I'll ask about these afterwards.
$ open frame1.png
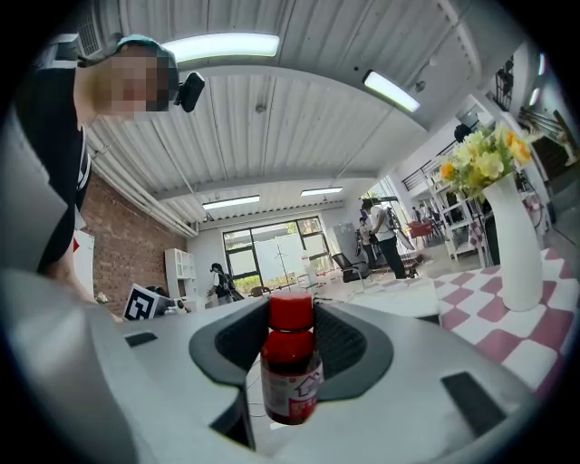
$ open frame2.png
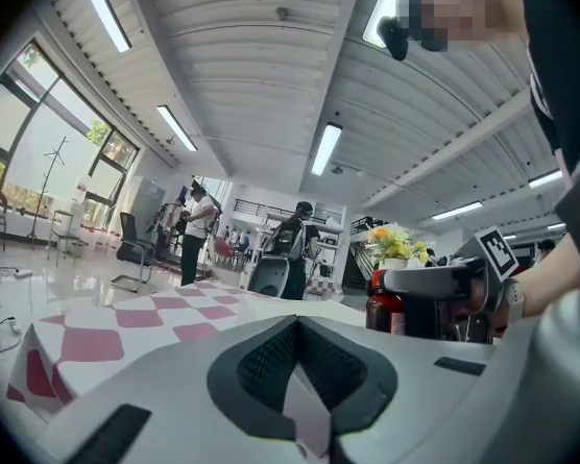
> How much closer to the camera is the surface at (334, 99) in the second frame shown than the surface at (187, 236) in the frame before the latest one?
2.16 m
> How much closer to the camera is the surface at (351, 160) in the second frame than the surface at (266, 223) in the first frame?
1.84 m
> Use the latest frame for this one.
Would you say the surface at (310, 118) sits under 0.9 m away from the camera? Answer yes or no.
no
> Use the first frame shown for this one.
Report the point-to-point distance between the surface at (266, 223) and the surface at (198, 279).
2.85 m
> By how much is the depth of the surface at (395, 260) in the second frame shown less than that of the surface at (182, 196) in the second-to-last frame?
1.86 m
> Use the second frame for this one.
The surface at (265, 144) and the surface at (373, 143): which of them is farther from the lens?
the surface at (265, 144)
